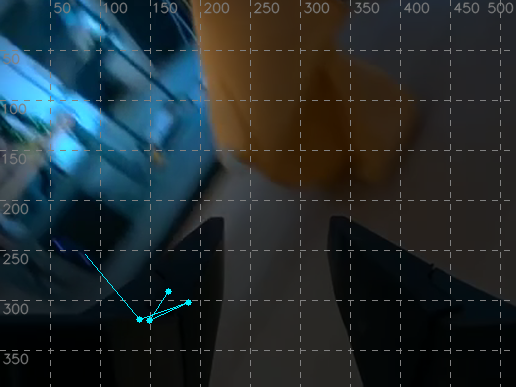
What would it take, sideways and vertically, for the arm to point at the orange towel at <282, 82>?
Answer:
2.7 centimeters right; 1.4 centimeters up
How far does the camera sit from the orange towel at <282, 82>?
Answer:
approximately 31.7 centimeters
